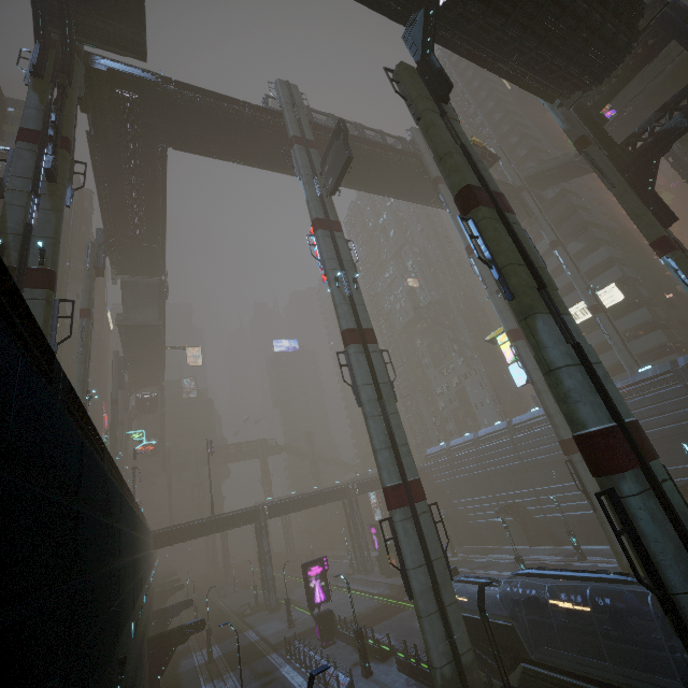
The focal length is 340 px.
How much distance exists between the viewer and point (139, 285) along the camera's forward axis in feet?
147

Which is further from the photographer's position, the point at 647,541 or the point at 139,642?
the point at 139,642

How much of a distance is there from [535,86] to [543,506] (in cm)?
4027

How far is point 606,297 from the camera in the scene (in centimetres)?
4278

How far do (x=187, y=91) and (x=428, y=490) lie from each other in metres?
58.8

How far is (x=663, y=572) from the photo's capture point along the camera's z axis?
25.4 feet

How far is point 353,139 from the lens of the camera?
113 feet

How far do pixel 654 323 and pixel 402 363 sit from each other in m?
46.2

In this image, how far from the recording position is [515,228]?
1240cm

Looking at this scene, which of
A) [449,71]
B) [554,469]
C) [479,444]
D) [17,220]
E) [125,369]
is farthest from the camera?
[449,71]

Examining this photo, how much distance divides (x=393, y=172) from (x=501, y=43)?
70.2 feet

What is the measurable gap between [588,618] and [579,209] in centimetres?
5079

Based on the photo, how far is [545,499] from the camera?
38.9 meters

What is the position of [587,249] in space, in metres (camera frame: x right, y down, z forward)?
(32.80, -12.67, 46.34)

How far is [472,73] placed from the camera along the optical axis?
6066 centimetres

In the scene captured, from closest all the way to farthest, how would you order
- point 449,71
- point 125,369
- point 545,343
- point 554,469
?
point 545,343 < point 554,469 < point 125,369 < point 449,71

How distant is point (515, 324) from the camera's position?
28547mm

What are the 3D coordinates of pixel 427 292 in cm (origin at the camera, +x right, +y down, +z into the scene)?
(1729, -1059, 7138)

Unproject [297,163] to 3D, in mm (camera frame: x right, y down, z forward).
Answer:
(-3651, -14059, 26859)

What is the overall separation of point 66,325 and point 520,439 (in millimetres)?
68390

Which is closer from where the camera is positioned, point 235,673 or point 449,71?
point 235,673

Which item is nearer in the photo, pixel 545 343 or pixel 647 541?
pixel 647 541

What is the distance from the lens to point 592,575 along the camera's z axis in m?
13.8
